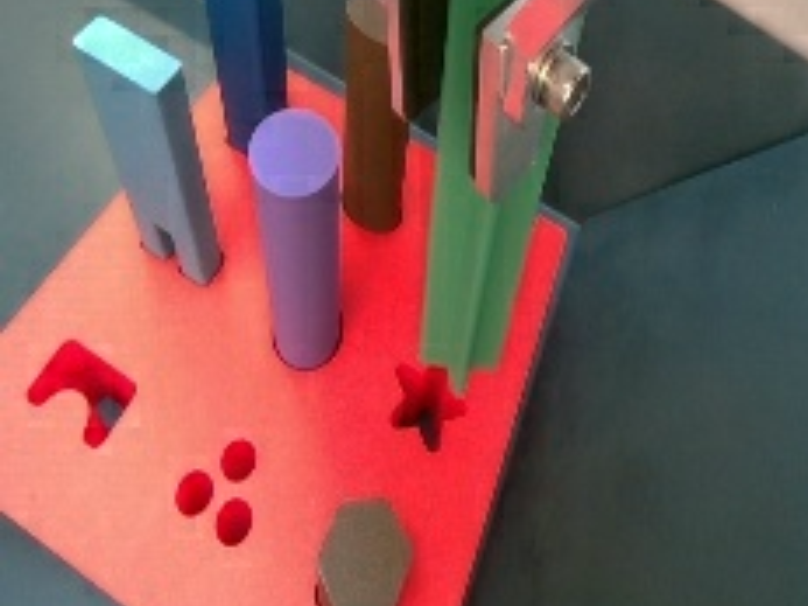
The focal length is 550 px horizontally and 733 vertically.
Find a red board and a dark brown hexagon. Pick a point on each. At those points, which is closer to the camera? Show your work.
Red board: at (208, 373), depth ≈ 25.9 cm
Dark brown hexagon: at (365, 555), depth ≈ 18.6 cm
Depths: 18.6 < 25.9
Closer: dark brown hexagon
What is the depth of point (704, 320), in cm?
28.0
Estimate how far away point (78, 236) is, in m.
0.337
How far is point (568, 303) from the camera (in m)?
0.356
